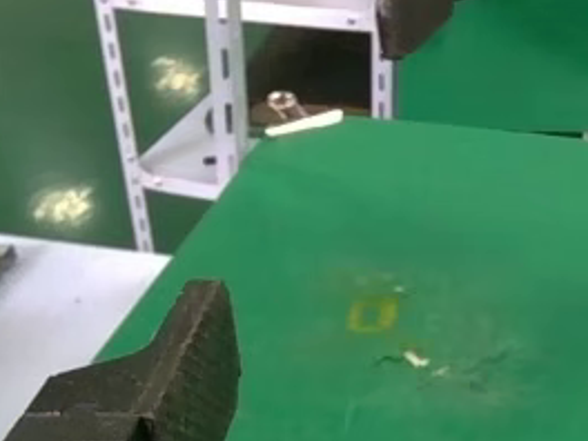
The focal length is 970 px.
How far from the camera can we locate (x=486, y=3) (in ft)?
4.588

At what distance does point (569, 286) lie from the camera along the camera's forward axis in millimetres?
697

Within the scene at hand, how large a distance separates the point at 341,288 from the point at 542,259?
0.158 meters

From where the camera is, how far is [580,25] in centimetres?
137.7

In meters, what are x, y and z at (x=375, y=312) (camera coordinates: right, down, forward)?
(0.059, 0.065, 0.683)

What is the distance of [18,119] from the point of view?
3.055 meters

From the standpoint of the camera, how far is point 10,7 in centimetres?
387.1

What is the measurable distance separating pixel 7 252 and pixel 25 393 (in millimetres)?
203

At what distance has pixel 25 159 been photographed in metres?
2.838

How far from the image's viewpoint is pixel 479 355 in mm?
637

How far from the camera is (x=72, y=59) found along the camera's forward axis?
11.290 ft

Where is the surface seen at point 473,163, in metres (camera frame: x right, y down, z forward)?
(0.164, -0.052, 0.868)

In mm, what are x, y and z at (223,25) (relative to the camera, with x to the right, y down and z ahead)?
(-55, -165, 848)

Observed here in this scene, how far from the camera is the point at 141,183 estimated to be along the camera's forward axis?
191.8cm

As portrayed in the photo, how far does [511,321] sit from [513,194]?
0.589ft

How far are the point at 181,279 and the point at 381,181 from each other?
0.207 metres
